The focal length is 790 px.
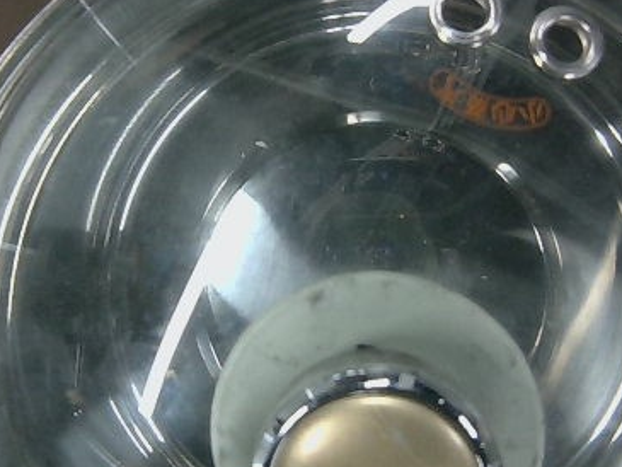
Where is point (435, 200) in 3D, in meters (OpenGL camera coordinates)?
(0.038, 0.010, -0.242)

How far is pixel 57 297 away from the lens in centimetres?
21.9

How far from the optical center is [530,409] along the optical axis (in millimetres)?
164

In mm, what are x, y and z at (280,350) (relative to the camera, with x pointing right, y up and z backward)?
(-6, -24, -160)

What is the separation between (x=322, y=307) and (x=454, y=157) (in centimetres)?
9.2

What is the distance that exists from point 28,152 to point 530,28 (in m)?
0.13

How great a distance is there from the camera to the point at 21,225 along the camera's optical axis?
0.21m

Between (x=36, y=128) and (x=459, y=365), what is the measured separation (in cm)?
12.0

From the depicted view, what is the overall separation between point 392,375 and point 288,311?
1.24 inches

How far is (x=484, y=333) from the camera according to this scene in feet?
0.53

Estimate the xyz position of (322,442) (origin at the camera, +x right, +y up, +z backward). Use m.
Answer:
(0.002, -0.037, -0.139)

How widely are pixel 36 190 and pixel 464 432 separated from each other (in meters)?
0.13

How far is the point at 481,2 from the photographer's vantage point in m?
0.20

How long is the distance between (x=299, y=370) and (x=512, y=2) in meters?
0.10

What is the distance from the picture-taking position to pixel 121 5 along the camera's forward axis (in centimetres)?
18.9

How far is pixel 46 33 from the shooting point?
0.19 m

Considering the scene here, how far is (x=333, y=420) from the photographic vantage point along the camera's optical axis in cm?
13.9

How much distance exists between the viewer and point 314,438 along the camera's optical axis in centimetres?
13.9
